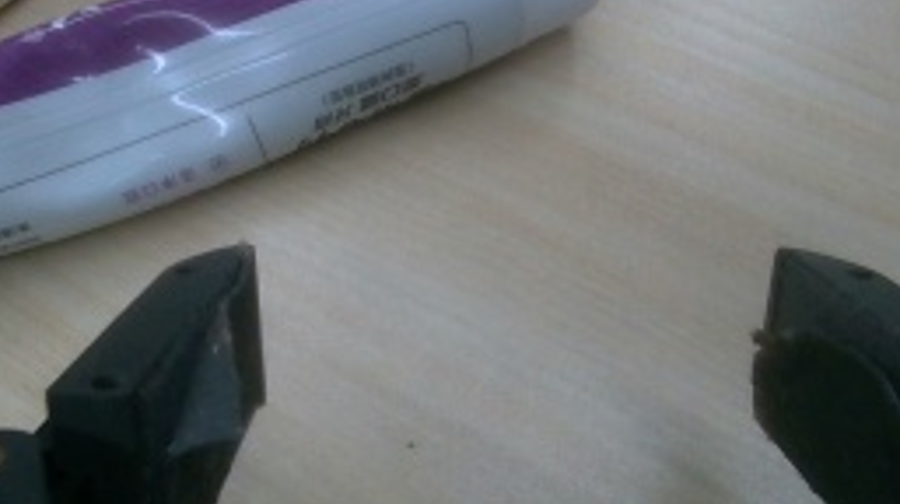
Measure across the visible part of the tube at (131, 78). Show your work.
True size ≈ 3.6 cm
Endpoints: (107, 5), (172, 197)
Apparent size = √((172 - 107)² + (197 - 5)²) = 203 px
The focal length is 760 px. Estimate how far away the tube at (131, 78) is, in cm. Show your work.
Distance = focal length · true size / apparent size = 760 · 3.6 / 203 = 13.5 cm
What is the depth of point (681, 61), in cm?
16.5
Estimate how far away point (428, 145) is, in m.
0.156
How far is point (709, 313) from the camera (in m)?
0.134
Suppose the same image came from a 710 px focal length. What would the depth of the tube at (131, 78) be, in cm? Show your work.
Distance = focal length · true size / apparent size = 710 · 3.6 / 203 = 12.6 cm
